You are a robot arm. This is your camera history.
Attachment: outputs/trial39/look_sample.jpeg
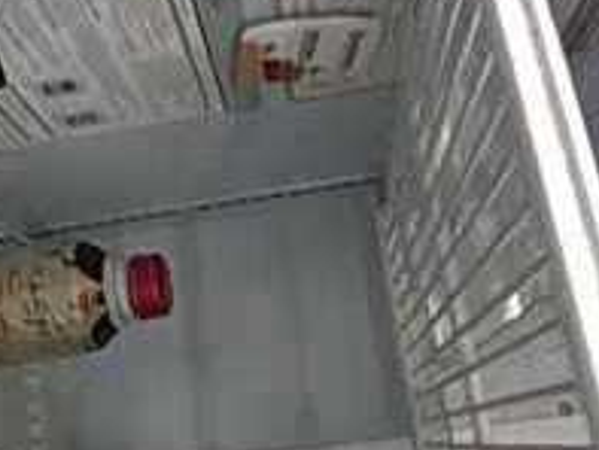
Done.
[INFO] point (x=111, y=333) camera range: 36 cm
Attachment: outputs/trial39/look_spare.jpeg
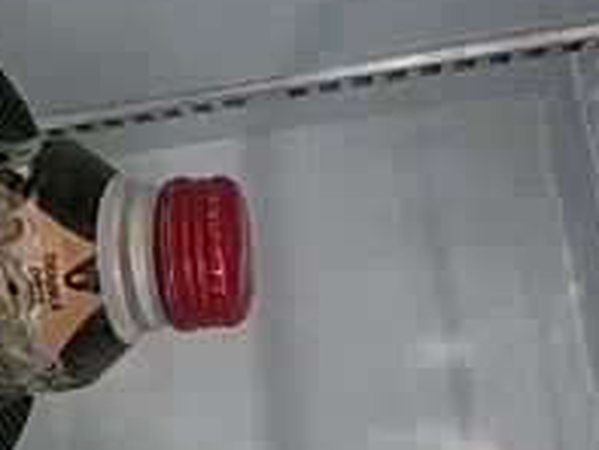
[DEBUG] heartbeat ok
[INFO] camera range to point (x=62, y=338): 14 cm
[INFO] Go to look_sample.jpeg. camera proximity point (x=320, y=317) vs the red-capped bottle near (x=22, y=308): the red-capped bottle near (x=22, y=308)
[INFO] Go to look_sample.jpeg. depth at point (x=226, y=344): 51 cm
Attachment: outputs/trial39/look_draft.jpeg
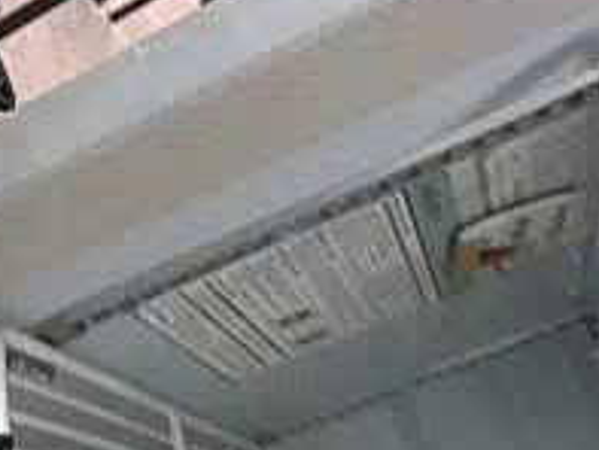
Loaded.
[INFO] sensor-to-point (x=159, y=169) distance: 26 cm
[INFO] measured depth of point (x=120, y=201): 26 cm
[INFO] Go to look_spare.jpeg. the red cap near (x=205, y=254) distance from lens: 14 cm
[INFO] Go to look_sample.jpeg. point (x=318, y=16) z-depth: 31 cm
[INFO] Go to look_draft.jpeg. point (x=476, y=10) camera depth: 24 cm
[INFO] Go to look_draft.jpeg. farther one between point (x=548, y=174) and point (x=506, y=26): point (x=548, y=174)
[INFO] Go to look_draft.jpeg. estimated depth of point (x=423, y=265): 37 cm
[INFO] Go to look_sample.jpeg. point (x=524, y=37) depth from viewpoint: 18 cm
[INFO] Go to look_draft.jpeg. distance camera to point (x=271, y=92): 24 cm
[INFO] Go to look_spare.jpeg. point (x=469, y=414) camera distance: 29 cm
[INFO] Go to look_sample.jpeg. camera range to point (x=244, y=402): 49 cm
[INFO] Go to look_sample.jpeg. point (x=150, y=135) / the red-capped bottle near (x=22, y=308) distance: 13 cm
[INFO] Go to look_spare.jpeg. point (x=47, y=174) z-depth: 14 cm
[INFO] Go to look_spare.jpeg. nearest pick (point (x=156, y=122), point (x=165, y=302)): point (x=165, y=302)
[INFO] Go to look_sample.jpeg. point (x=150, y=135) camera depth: 39 cm
